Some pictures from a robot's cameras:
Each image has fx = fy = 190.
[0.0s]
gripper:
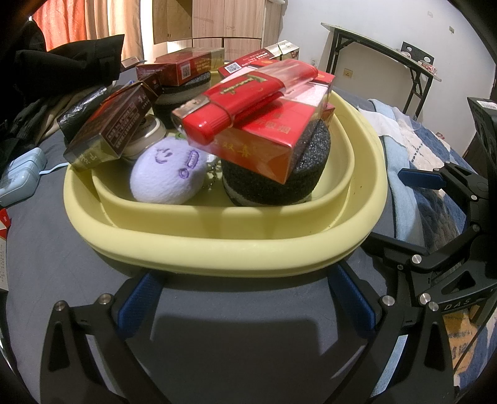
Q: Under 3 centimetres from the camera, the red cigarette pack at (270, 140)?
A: Nope.
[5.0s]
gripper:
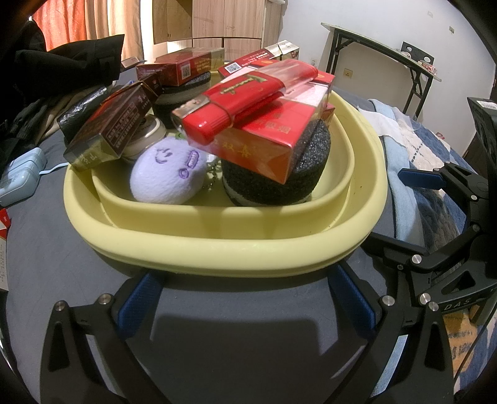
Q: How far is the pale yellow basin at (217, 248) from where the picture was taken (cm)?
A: 7.8 centimetres.
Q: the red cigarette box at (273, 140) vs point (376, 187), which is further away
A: Point (376, 187).
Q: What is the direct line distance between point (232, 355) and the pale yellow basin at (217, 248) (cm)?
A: 7.4 centimetres.
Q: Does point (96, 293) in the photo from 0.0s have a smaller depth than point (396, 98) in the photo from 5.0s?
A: Yep.
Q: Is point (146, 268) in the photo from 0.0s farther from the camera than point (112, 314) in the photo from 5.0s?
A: Yep.
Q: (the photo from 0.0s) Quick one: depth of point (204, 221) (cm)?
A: 9.4 centimetres.
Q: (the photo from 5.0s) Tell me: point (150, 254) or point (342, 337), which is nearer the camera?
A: Point (150, 254).
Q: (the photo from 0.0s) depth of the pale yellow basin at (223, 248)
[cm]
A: 7.8 centimetres.
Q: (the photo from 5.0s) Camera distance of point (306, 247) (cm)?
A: 8.1 centimetres.
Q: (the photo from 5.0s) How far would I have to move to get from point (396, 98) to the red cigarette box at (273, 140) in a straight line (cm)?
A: 220.6 centimetres.
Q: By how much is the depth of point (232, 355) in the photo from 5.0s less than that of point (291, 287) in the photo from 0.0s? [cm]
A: 3.0 centimetres.
